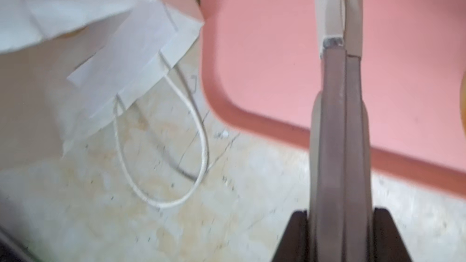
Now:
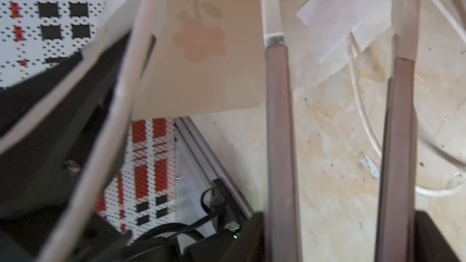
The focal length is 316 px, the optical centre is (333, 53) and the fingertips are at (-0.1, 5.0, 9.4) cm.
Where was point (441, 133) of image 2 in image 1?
[182, 161]
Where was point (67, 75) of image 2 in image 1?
out of view
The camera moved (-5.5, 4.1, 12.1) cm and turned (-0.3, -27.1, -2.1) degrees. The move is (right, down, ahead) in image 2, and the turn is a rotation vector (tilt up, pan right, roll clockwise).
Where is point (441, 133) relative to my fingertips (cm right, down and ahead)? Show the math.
Same point in image 1: (182, 161)
Lens distortion: small
Without the rotation = (182, 161) rotated by (0.3, 27.1, 2.1) degrees = (338, 146)
Disparity in x = 338 - 441 = -103 px
Pixels from centre = 338 - 333 = 5 px
Depth = (focal length · move right - pixels from centre · move ahead) / disparity = (316 · (-5.5) - 5 · 12.1) / (-103) = (-1738 - 60.5) / (-103) = -1798.5 / (-103) = 17.5 cm
Right of the camera ≈ 6.0 cm
Down from the camera ≈ 4.1 cm
From the fingertips = (right, down, depth) - fingertips = (6.0, 4.1, 17.5) - (-0.1, 5.0, 9.4) = (6.1, -0.9, 8.1) cm
Between the fingers? no
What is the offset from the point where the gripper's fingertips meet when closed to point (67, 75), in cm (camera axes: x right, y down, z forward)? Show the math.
Same point in image 1: out of view, so can't triangulate
Estimated depth ≈ 13.3 cm
Right of the camera = (x - centre x) · depth / focal length = (67 - 333) · 13.3 / 316 = -11.2 cm
Down from the camera = (y - centre y) · depth / focal length = (75 - 53) · 13.3 / 316 = 0.9 cm
From the fingertips = (right, down, depth) - fingertips = (-11.2, 0.9, 13.3) - (-0.1, 5.0, 9.4) = (-11.1, -4.1, 3.9) cm
Between the fingers? no
